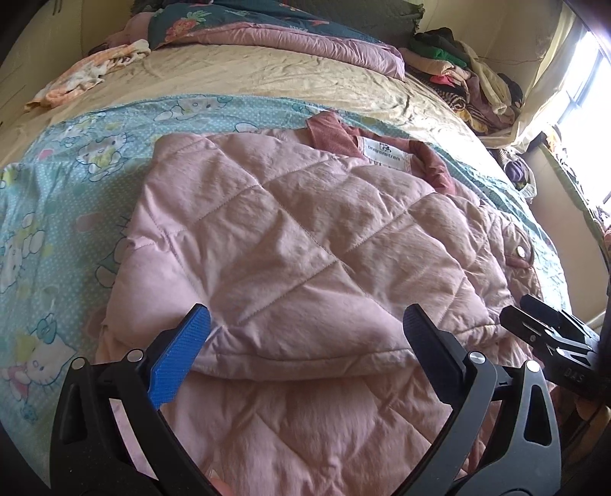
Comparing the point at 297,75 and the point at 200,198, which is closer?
the point at 200,198

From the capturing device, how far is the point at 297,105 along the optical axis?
1.153 feet

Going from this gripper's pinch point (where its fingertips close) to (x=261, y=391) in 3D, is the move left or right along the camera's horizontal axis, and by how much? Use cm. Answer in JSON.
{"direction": "left", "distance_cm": 2.6}

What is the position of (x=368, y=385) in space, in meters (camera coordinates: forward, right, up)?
(0.133, 0.043, -0.096)

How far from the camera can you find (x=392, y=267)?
134 millimetres

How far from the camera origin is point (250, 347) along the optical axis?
101 mm

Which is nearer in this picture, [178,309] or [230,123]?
[178,309]

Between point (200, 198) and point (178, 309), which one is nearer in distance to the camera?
point (178, 309)

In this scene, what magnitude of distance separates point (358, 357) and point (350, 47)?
113.9 centimetres

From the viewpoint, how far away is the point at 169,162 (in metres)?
0.145

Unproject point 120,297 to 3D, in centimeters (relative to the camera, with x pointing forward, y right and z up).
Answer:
(10.2, -10.6, -3.2)

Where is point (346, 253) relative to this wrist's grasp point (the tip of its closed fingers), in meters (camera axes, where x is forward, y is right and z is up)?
(0.005, 0.024, 0.029)

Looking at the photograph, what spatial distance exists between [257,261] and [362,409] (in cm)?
11.6

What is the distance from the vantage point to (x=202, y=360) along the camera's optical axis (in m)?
0.097

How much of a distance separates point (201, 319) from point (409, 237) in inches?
5.24

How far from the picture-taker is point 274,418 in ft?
0.358

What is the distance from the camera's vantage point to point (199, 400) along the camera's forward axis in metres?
0.103

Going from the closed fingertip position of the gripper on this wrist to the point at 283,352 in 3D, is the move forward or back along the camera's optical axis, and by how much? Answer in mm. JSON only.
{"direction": "back", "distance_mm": 30}

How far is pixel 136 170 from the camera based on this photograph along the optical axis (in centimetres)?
21.2

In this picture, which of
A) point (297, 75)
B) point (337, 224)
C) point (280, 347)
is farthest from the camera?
point (297, 75)

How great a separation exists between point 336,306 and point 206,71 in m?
0.612

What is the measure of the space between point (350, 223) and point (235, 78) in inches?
19.46

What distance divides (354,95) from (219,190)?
1.787 ft

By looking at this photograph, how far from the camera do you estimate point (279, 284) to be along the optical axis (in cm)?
11.8

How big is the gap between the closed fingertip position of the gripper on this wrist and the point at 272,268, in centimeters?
2.8

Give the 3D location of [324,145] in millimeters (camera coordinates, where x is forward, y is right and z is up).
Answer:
(247, 21, 109)

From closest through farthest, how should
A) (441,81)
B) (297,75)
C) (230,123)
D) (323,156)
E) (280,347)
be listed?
1. (280,347)
2. (323,156)
3. (230,123)
4. (297,75)
5. (441,81)
